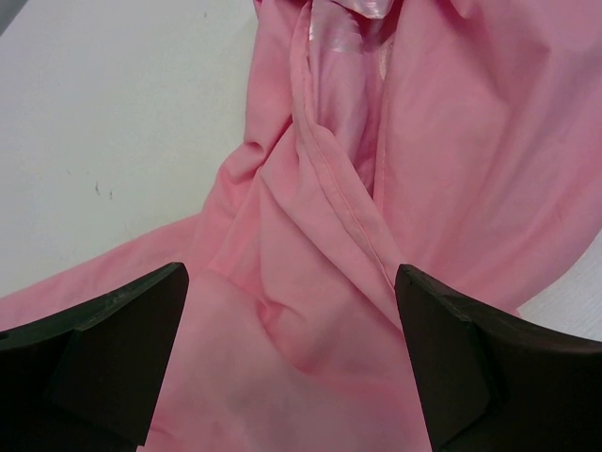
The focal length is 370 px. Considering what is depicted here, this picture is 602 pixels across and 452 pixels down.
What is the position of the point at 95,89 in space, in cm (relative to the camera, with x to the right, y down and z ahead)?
(-18.3, -12.2, 32.7)

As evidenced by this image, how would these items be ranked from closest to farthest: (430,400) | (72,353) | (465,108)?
1. (72,353)
2. (430,400)
3. (465,108)

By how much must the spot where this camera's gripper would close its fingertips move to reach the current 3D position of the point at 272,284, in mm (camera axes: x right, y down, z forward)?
(-8, 14, 41)

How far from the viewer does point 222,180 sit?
23.8 centimetres

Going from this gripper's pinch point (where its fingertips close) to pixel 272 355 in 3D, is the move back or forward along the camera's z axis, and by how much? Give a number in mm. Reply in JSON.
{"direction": "forward", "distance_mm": 36}

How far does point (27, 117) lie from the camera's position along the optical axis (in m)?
0.35

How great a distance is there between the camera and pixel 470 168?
7.11 inches

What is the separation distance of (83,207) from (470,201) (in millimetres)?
294

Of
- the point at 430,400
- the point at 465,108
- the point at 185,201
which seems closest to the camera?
the point at 430,400

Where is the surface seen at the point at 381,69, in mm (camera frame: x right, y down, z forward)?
(49, -95, 219)

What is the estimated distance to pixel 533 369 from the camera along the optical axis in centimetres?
6.0

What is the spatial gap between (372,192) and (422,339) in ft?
0.33

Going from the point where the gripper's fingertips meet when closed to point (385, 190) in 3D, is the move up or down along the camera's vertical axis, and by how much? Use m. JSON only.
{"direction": "up", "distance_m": 0.035}

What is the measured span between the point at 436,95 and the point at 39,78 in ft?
1.23

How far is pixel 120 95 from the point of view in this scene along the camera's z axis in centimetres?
31.5

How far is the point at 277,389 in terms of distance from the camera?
185mm

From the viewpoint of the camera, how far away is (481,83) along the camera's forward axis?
186mm

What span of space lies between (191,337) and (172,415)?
0.155 ft

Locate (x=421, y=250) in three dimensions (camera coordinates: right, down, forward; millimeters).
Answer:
(61, 12, 183)

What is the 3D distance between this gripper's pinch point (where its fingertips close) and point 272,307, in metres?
0.06

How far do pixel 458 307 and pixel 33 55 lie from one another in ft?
1.49

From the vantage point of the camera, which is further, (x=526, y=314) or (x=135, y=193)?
(x=135, y=193)

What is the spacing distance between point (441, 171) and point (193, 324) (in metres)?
0.15

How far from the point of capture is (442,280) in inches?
7.07

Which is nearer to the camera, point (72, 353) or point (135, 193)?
point (72, 353)

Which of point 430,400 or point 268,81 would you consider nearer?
point 430,400

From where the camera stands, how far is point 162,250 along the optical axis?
247 millimetres
